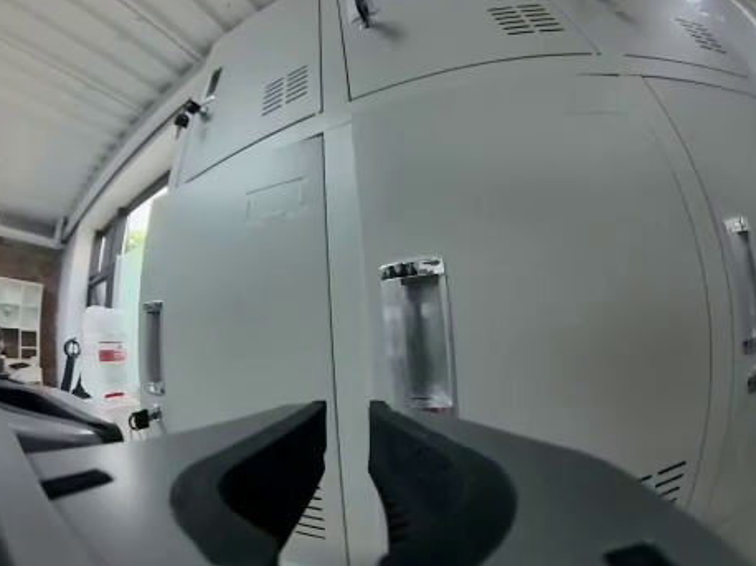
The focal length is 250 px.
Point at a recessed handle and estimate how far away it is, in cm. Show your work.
Location: (416, 337)
Edge pixels: (385, 340), (450, 334)
Size in the image = √((450 − 385)² + (340 − 334)²) = 65 px
True size ≈ 4.3 cm
Depth = focal length × true size ÷ size in the image = 250 × 4.3 ÷ 65 = 16.5 cm
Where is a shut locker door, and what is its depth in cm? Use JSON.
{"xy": [550, 347], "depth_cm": 12.5}
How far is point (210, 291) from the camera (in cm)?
22.9
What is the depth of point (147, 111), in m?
1.36
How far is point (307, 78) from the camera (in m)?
0.25
